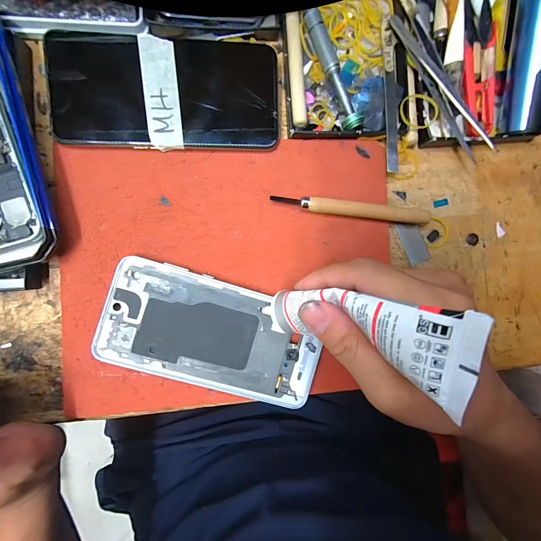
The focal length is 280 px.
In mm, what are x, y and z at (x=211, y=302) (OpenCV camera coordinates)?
(-44, 24, 208)

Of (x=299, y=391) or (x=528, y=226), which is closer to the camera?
(x=299, y=391)

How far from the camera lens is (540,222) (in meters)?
0.25

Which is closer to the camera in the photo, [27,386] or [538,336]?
[27,386]

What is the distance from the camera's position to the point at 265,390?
0.702 feet

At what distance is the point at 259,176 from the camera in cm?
22.0

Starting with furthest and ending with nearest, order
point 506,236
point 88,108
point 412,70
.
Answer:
point 506,236
point 412,70
point 88,108

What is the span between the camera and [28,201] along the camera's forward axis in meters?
0.18

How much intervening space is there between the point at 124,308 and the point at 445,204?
10.80 inches

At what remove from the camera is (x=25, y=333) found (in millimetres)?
204

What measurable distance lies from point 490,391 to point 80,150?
300 mm

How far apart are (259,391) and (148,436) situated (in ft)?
0.84

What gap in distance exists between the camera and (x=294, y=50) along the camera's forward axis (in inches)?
8.31

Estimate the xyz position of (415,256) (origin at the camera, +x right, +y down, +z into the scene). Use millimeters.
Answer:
(125, -12, 240)

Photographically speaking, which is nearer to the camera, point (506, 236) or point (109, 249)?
point (109, 249)

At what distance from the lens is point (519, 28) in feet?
0.69

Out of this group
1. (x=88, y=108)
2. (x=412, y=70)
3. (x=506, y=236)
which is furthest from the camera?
(x=506, y=236)

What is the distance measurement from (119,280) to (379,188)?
212mm

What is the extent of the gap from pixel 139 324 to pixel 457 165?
29.2 centimetres

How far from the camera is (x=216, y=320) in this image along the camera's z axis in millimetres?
209

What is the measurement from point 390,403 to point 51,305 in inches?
9.33

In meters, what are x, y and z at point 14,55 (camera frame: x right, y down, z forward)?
(-0.171, -0.143, 0.186)

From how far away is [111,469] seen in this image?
0.38 metres
